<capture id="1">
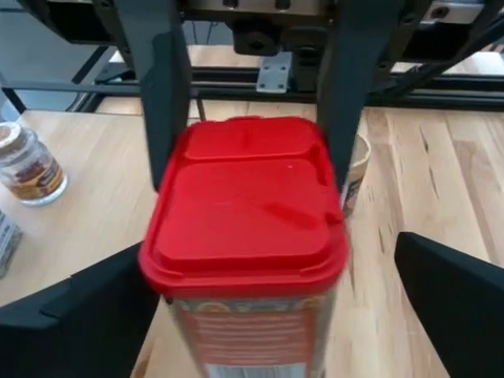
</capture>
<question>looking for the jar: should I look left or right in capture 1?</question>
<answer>left</answer>
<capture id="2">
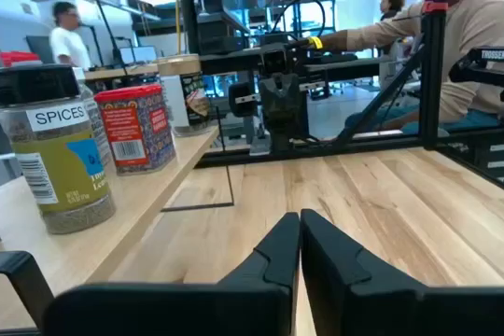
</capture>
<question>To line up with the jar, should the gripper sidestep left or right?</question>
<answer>left</answer>
